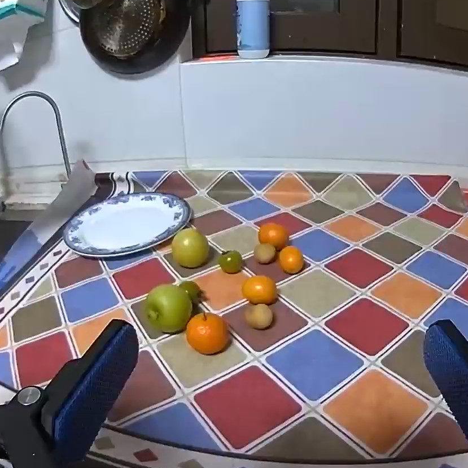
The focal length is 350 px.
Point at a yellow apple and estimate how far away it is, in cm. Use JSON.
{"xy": [189, 246], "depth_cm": 42.4}
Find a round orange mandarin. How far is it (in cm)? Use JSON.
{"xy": [208, 332], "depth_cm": 30.3}
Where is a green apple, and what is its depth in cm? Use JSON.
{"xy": [169, 308], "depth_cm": 31.9}
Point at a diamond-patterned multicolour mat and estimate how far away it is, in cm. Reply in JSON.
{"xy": [332, 337], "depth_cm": 33.4}
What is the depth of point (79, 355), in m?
0.293
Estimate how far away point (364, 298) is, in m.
0.387
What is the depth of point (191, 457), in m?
0.211
